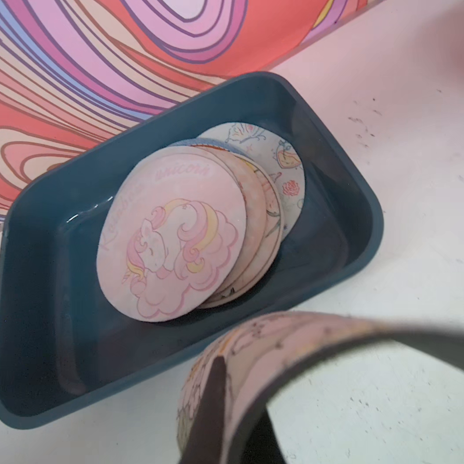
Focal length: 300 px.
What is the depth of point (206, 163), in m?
0.341
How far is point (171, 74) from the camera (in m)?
0.428
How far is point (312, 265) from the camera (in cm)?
29.0
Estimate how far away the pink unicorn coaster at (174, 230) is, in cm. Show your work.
True size ≈ 17.9 cm
Opposite edges: (140, 320), (203, 155)
Size in the image = sqrt((203 - 140)^2 + (320 - 155)^2) = 177 px
Distance = focal length * true size / size in the image = 300 * 17.9 / 177 = 30.3 cm
